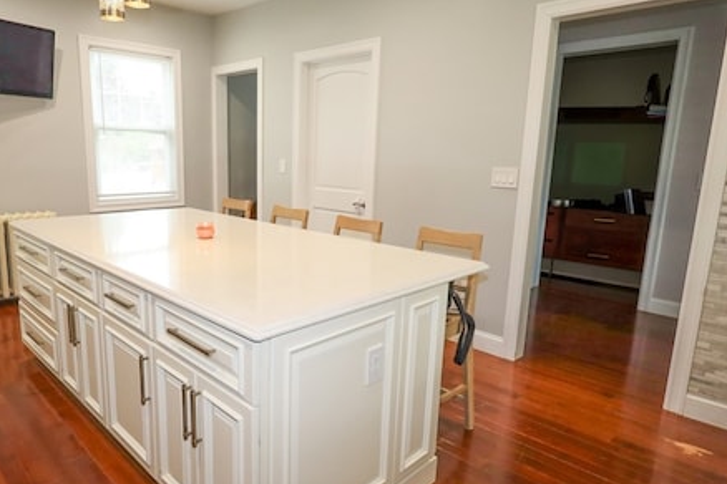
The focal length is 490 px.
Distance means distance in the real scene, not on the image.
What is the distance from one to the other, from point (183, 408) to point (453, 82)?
2.71m

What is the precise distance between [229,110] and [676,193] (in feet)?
14.2

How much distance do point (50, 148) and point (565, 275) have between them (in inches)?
209

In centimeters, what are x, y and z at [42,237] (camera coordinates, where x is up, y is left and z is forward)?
(2, 159, 222)

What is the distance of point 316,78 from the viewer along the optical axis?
4.23 m

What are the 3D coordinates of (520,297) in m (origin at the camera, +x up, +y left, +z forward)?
(-0.35, -0.97, 3.22)

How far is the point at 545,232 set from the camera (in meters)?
5.46

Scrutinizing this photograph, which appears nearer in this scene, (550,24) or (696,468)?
(696,468)

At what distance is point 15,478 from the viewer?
1778 mm

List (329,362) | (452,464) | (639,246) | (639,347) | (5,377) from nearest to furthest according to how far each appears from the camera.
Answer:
(329,362) < (452,464) < (5,377) < (639,347) < (639,246)

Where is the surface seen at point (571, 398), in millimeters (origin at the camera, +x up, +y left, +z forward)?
(-858, -1115, 2821)

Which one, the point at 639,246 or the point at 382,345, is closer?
the point at 382,345

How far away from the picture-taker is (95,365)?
77.5 inches

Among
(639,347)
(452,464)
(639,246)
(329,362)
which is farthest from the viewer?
(639,246)

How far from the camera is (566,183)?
5.85 m

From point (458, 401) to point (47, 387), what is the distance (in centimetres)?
224

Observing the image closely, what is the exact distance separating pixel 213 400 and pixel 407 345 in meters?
0.68

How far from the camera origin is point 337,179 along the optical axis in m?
4.22

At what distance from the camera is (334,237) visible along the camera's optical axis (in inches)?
93.5

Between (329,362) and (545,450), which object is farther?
(545,450)

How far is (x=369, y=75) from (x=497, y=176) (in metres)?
1.33

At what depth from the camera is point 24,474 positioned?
1.80m

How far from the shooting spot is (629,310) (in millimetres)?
4542
